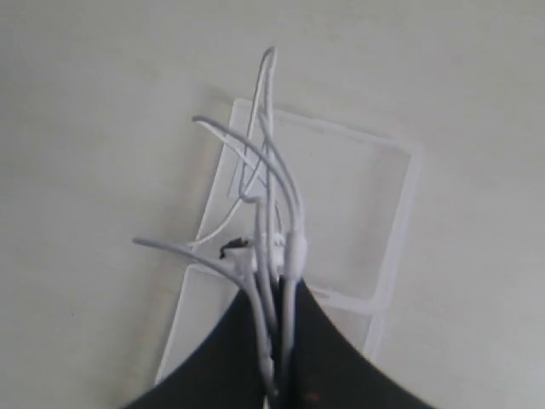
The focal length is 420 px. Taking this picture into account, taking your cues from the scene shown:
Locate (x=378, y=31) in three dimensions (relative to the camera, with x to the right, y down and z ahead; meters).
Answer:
(0.066, -0.096, 0.260)

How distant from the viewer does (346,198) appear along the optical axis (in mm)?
249

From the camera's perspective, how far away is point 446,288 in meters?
0.246

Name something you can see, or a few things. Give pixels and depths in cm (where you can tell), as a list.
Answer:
- cable [270, 183]
- case [400, 221]: 24.9 cm

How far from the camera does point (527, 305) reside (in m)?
0.247

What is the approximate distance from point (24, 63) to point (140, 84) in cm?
7.0

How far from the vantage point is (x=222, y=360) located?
2.94 inches

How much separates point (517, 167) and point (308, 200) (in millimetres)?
127

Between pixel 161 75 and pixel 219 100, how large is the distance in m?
0.038

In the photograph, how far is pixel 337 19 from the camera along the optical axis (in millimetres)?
260

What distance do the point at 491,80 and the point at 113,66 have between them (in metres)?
0.229

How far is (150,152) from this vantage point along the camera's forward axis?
0.249 meters

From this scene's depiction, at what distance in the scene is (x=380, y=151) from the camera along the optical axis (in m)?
0.253

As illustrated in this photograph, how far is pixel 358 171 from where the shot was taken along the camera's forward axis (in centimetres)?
25.1

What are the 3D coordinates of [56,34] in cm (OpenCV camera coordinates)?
(-12.9, -9.2, 25.5)
